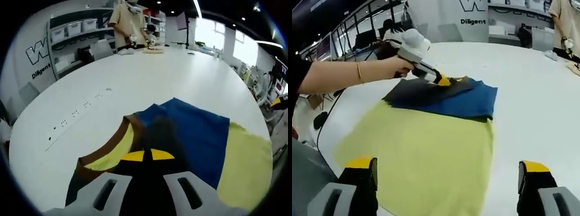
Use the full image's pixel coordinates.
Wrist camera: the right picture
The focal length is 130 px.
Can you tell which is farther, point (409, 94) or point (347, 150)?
point (409, 94)

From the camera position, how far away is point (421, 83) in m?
0.43

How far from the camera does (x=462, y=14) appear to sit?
200.7cm

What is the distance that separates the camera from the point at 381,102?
0.39 meters

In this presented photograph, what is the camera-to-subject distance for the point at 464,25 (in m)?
2.15

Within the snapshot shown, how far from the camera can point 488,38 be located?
65.53 inches

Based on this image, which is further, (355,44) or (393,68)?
(355,44)

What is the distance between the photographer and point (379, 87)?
48.9 cm

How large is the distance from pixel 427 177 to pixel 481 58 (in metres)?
0.61

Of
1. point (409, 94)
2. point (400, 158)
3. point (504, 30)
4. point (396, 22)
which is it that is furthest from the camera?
point (396, 22)

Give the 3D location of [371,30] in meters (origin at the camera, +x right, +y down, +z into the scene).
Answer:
(-1.567, -1.801, 2.244)

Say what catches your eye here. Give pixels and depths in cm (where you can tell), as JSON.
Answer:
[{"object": "white table", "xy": [556, 110]}, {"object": "yellow mat", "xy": [426, 163], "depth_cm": 21.1}]

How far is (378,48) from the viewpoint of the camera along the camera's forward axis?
5.925 ft

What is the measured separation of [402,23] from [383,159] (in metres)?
2.76

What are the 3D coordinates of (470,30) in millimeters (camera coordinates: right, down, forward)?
(692, -1623, 2176)

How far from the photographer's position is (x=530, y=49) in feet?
2.39

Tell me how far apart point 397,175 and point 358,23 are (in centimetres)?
538.8

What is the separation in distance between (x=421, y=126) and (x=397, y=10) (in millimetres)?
3932
